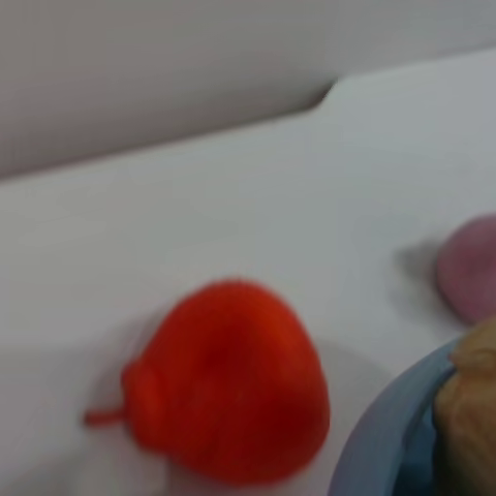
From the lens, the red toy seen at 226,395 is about 0.243 m away.
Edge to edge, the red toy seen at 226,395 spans 0.080 m.
